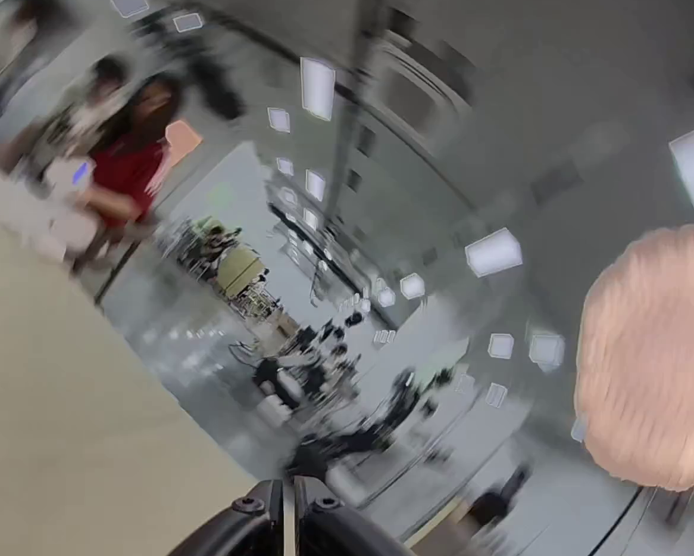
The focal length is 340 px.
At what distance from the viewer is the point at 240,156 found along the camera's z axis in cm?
675.3

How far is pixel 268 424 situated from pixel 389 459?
1.566 meters

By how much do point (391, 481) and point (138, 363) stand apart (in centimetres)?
318.5

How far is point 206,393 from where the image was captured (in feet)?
7.727

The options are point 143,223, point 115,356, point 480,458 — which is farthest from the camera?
point 480,458

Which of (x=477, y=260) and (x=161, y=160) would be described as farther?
(x=477, y=260)

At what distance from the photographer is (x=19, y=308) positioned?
0.449 meters

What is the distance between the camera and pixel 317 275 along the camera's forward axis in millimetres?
6729

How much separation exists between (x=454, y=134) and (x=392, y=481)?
11.869ft

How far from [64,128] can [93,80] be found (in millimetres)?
322

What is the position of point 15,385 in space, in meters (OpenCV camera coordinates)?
(-0.492, 0.140, 0.318)

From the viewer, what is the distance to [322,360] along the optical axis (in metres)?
4.084

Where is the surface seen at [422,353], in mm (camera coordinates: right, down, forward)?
(1413, 1353, 6075)

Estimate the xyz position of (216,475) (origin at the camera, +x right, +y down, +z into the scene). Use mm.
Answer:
(-299, 459, 658)

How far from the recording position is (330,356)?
410.5 centimetres

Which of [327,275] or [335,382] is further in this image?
[327,275]

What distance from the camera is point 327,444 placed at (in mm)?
2458

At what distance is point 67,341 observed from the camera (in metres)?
0.537

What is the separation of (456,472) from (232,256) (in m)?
5.551

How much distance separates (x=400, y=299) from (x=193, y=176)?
4.970 metres

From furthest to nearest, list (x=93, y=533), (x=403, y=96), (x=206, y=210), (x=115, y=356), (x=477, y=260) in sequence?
(x=206, y=210) > (x=477, y=260) > (x=403, y=96) > (x=115, y=356) > (x=93, y=533)

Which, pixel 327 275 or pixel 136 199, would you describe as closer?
pixel 136 199

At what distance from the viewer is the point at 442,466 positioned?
2.563 metres
